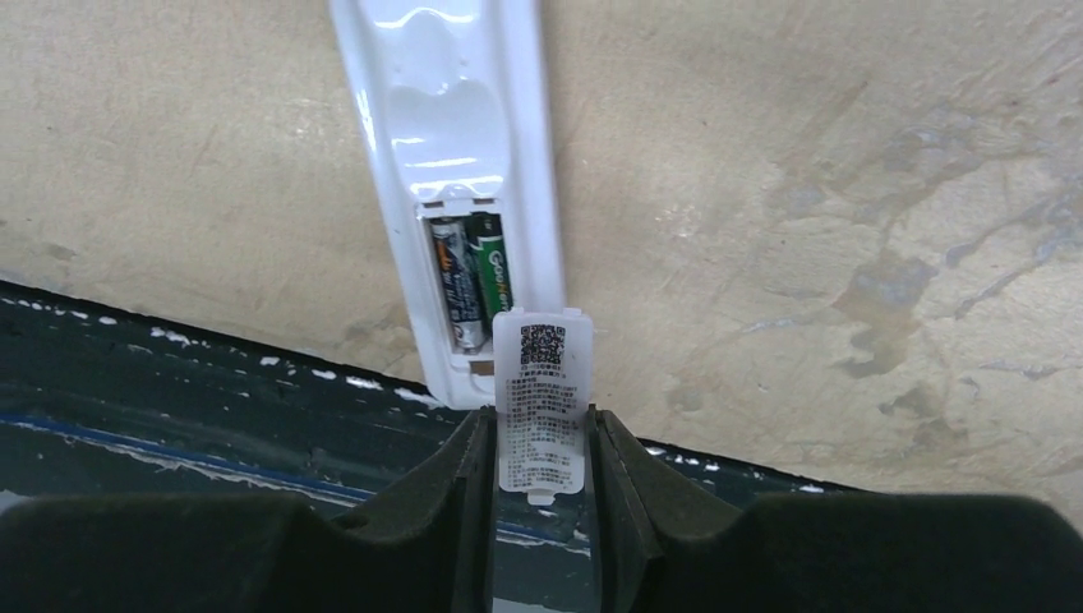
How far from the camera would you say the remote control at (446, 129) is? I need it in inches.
Around 5.3 in.
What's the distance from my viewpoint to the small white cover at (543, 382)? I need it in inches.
Around 5.5 in.
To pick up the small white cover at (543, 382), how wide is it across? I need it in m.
Around 0.024 m.
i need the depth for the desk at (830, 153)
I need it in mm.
Around 154 mm.
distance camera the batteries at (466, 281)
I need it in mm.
Around 161 mm.
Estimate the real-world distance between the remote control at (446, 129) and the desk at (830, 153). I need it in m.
Around 0.106 m.
